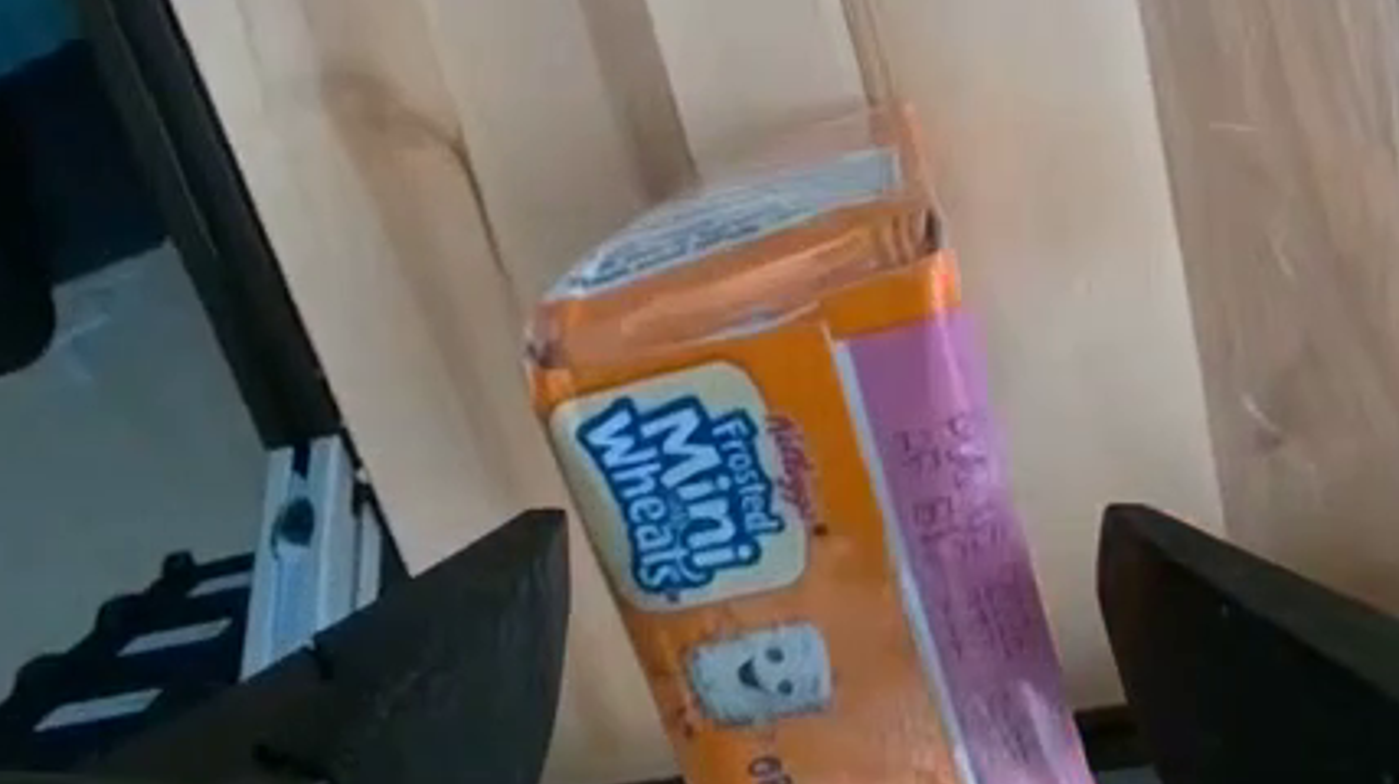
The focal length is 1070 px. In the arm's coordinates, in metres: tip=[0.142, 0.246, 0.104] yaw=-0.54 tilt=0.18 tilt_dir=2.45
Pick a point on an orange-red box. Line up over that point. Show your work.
Orange-red box: at (809, 563)
Going straight down, the gripper lands at: (851, 547)
Offset right in the image ≈ -0.003 m
Offset up in the image ≈ 0.004 m
Image right, in the arm's axes = (cos(yaw), sin(yaw)) = (cos(-0.54), sin(-0.54)) = (0.858, -0.514)
Image up, in the arm's axes = (-sin(yaw), cos(yaw)) = (0.514, 0.858)
Move = offset right * image right + offset up * image up = -0.003 * (0.858, -0.514) + 0.004 * (0.514, 0.858) = (-0.001, 0.005) m
New position = tip + move = (0.142, 0.246) + (-0.001, 0.005) = (0.141, 0.251) m
Length of the move = sqrt((-0.001)^2 + 0.005^2) = 0.005 m
Lined up already (within 0.02 m)? 0.005 < 0.02, so yes
